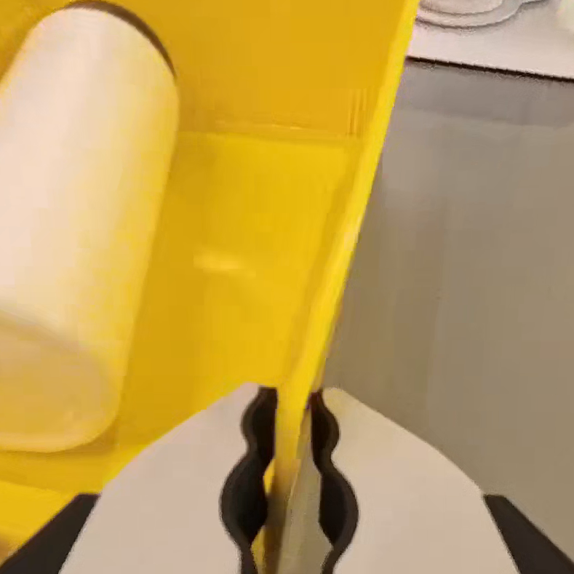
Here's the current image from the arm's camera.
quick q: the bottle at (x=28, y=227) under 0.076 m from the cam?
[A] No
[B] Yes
[A]

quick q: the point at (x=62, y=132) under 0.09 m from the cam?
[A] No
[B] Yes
[A]

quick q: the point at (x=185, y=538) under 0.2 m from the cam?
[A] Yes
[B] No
[A]

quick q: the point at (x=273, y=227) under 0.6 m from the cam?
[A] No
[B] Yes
[B]

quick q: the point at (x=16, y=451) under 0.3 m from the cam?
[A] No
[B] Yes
[B]

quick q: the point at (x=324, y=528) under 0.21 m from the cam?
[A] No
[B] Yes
[B]

